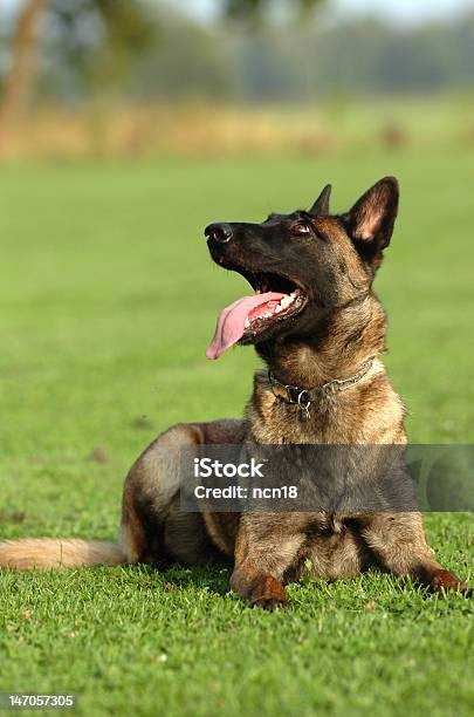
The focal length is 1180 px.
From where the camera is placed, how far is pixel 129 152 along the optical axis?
53500 millimetres

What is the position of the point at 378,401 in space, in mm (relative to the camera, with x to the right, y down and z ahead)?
(650, 196, 5430)

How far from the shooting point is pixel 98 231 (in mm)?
32219

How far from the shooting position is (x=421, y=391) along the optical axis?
464 inches

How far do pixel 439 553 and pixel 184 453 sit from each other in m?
1.38

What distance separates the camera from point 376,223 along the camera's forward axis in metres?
5.60

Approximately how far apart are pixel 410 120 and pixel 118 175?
34230 mm

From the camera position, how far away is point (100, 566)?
5.96 metres

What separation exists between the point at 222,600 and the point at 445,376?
8087 mm

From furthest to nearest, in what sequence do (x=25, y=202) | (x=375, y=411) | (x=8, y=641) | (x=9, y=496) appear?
1. (x=25, y=202)
2. (x=9, y=496)
3. (x=375, y=411)
4. (x=8, y=641)

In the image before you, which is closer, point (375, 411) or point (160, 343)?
point (375, 411)

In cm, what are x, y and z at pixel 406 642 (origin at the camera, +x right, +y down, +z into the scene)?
(61, 102, 425)

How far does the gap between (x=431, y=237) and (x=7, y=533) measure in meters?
22.2

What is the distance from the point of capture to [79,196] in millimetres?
39344

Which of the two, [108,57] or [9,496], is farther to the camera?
[108,57]

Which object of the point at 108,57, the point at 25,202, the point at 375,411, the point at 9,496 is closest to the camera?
the point at 375,411

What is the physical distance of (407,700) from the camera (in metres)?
3.77

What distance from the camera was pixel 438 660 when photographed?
409 cm

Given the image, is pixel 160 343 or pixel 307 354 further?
pixel 160 343

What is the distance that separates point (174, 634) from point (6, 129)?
54.0 meters

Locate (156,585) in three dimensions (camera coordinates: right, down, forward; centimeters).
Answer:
(-37, 105, 546)

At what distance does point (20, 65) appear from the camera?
61531 mm

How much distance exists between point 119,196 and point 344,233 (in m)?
34.0
